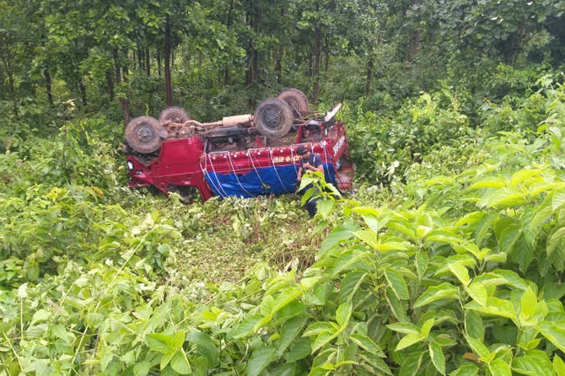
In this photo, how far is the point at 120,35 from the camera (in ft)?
26.4

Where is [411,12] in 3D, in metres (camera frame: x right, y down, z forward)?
(3.50, -4.79, 11.27)

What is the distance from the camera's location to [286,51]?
1351 cm

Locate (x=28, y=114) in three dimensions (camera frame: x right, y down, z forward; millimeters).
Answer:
(-5685, -1657, 9565)

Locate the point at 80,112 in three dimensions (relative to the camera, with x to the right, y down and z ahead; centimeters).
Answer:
(-512, -192, 1080)

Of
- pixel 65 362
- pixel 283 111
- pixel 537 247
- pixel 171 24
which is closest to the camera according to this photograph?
pixel 537 247

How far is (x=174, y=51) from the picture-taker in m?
17.6

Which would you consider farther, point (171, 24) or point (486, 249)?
point (171, 24)

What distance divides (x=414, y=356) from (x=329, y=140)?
5816 millimetres

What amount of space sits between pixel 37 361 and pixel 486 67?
10125 millimetres

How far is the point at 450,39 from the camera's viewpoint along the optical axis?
10283 mm

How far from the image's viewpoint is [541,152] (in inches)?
137

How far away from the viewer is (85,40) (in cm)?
857

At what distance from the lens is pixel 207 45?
30.0 feet

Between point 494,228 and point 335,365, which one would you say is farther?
point 494,228

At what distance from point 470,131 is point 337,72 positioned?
8778mm

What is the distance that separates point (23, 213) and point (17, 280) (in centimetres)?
92

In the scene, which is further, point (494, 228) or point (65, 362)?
point (65, 362)

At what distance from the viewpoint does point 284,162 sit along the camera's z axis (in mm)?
7267

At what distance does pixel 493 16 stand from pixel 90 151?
880 centimetres

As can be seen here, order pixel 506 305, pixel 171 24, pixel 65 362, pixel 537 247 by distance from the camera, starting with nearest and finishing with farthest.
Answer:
pixel 506 305, pixel 537 247, pixel 65 362, pixel 171 24

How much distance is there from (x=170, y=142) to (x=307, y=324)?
6491mm

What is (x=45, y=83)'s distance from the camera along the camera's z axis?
40.8ft
